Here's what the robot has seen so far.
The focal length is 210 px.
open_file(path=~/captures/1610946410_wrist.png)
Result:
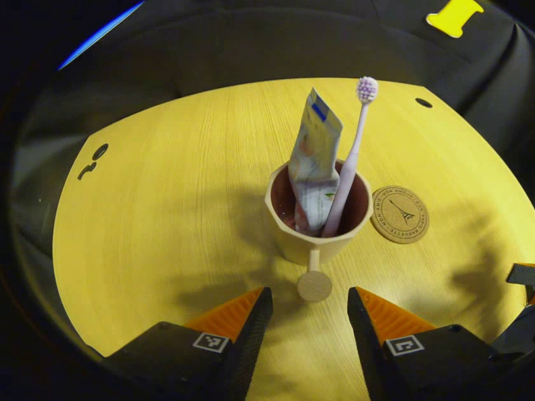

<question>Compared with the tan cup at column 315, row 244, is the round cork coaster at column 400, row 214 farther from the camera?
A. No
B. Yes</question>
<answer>B</answer>
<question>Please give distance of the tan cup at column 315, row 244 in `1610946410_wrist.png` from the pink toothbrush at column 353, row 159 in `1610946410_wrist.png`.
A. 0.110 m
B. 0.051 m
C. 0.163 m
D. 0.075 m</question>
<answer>D</answer>
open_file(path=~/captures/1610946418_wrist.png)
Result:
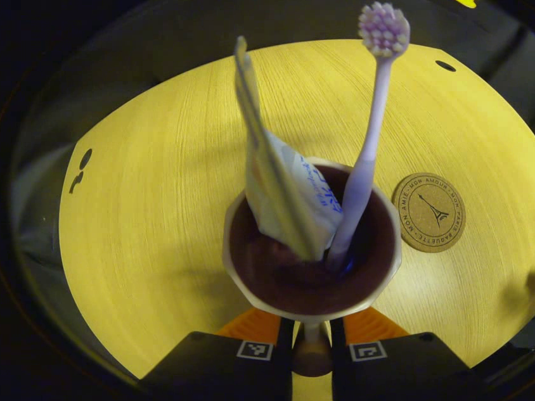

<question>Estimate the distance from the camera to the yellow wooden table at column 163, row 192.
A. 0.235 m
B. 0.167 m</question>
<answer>A</answer>
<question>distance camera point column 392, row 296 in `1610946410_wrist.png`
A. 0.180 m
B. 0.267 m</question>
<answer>A</answer>
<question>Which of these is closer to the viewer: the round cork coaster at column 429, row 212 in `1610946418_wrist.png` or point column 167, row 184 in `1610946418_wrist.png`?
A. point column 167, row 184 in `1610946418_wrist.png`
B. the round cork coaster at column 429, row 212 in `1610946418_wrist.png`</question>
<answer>B</answer>
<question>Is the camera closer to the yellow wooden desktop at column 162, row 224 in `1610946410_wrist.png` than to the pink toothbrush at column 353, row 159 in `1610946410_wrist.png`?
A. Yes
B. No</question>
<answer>B</answer>
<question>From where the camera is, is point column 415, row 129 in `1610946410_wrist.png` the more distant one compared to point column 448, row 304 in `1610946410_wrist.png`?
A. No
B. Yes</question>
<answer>B</answer>
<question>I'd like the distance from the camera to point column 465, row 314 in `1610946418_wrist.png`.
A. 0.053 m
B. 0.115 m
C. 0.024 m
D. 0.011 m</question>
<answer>B</answer>
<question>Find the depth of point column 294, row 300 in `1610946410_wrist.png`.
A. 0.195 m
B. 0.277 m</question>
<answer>A</answer>
